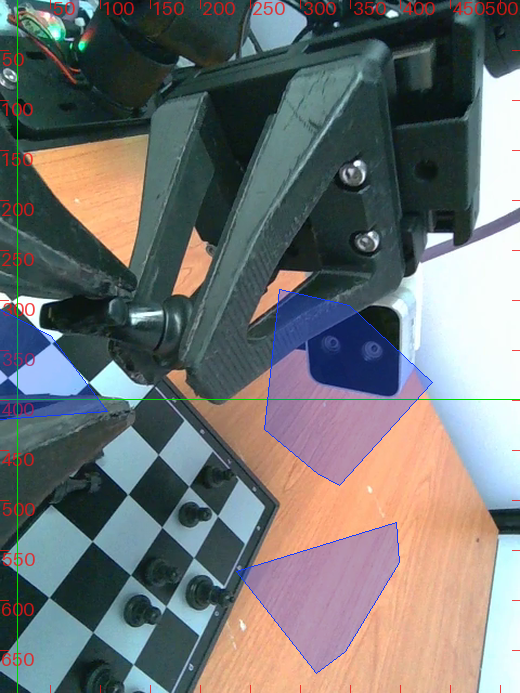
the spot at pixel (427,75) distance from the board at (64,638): 10.9 inches
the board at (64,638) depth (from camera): 8.3 inches
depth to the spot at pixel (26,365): 9.2 inches
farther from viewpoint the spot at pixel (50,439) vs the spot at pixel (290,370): the spot at pixel (290,370)
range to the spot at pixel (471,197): 4.8 inches
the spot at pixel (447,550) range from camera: 21.2 inches
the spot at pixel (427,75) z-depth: 4.1 inches
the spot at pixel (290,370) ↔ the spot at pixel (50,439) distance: 14.4 inches
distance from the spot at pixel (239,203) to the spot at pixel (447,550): 23.0 inches
